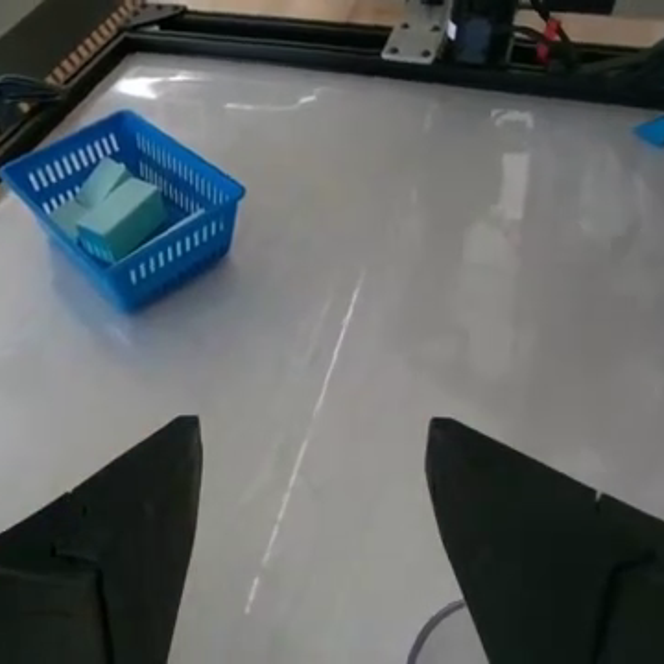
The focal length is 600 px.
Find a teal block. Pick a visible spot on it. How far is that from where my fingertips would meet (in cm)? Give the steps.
Where the fingertips would meet: pixel (317, 442), depth: about 11.0 cm
Teal block: pixel (111, 174), depth: about 45.9 cm
Ahead = object depth - fingertip depth = 45.9 - 11.0 = 34.9 cm
Right of the fingertips: about -12.6 cm
Down from the fingertips: about -14.5 cm
Distance = sqrt(ahead^2 + right^2 + down^2) = sqrt(34.9^2 + (-12.6)^2 + (-14.5)^2) = 39.8 cm
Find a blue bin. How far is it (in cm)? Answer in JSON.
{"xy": [45, 176], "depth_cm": 45.4}
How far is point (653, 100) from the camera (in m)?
0.507
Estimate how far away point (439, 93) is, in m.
0.554
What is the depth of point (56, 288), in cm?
43.3
